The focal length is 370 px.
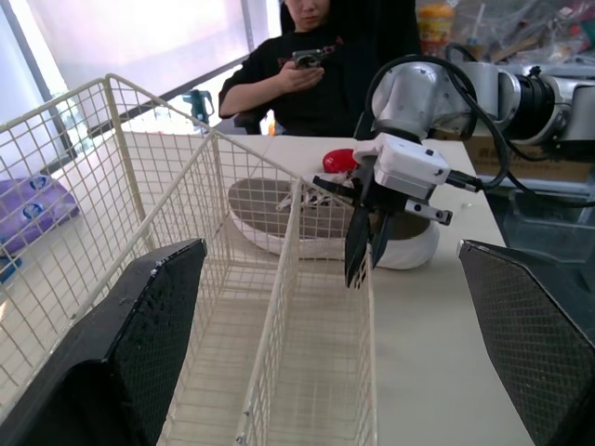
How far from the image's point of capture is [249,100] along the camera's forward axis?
1.134 meters

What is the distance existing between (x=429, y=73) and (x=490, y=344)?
276mm

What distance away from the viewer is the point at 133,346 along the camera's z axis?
6.1cm

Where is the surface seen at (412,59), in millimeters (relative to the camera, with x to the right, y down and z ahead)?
(97, -139, 311)

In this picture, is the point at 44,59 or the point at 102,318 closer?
the point at 102,318

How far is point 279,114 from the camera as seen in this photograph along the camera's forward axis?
120.4 centimetres

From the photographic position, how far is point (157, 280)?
0.233ft

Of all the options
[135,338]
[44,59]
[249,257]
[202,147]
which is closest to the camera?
[135,338]

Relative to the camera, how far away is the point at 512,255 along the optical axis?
7.6cm

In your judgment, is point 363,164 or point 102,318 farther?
point 363,164

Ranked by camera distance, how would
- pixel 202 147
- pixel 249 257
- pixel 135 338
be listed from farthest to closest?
pixel 249 257 > pixel 202 147 > pixel 135 338

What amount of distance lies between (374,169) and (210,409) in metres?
0.238

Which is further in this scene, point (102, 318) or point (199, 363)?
point (199, 363)

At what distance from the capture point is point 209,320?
0.379 metres

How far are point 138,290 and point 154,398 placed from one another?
20mm

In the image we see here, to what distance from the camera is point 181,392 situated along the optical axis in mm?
315

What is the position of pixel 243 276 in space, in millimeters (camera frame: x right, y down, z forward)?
(-66, 64, 430)

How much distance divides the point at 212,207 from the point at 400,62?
0.233 metres

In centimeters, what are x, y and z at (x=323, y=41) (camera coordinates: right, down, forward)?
(8.0, -58.3, 117.8)

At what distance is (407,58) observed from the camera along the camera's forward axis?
311 millimetres

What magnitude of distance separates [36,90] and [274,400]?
102.5cm

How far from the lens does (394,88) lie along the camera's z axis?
12.35 inches
